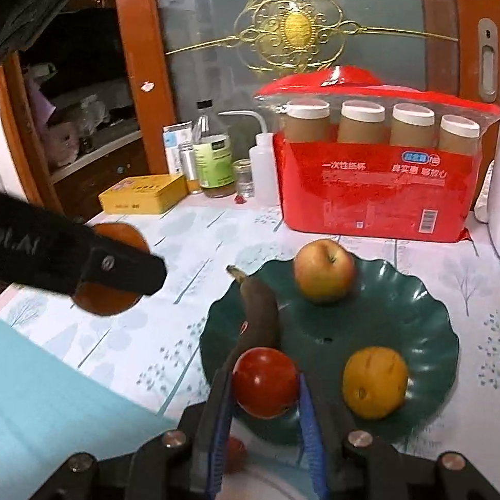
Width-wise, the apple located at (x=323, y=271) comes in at 6.3 cm.
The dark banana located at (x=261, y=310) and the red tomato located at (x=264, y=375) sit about 18.3 cm from each other.
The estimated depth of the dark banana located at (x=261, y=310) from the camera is 29.6 cm.
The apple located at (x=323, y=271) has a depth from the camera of 30.3 cm.
